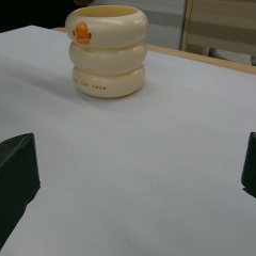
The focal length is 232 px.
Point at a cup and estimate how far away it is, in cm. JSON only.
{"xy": [108, 50], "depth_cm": 27.0}
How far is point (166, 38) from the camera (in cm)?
148.6
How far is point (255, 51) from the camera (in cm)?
126.6
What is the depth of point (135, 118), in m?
0.274
